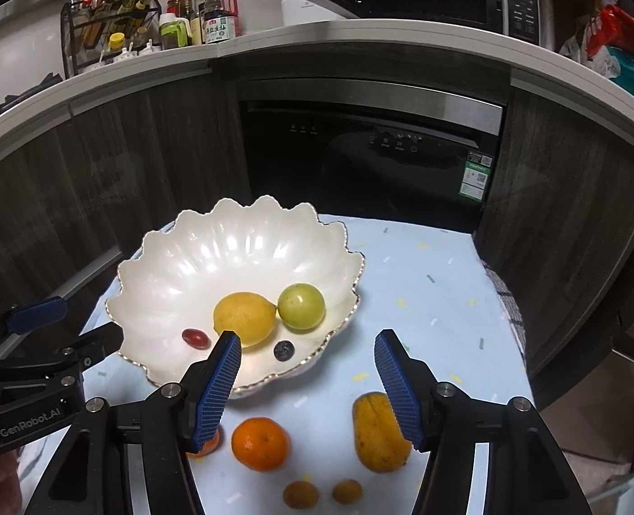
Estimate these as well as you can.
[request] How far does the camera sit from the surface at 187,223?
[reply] 0.356 m
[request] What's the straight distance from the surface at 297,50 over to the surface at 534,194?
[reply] 0.509 m
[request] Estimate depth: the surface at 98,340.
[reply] 0.114 m
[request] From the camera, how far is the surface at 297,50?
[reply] 0.439 m
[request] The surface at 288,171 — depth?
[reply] 0.648 m
